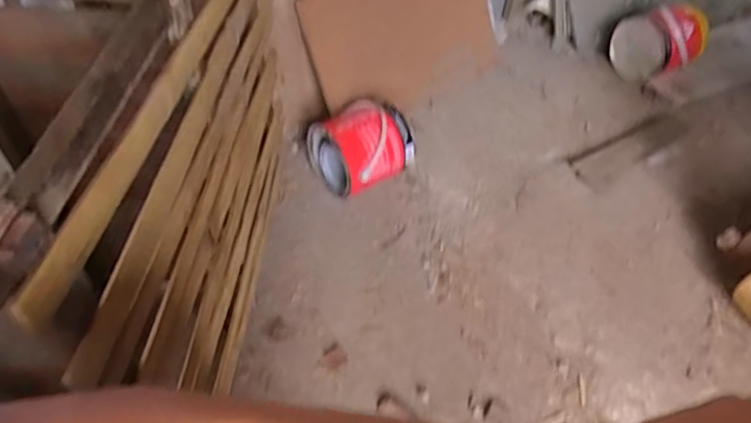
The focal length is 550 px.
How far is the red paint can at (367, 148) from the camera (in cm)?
109.4
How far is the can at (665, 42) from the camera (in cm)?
136.9
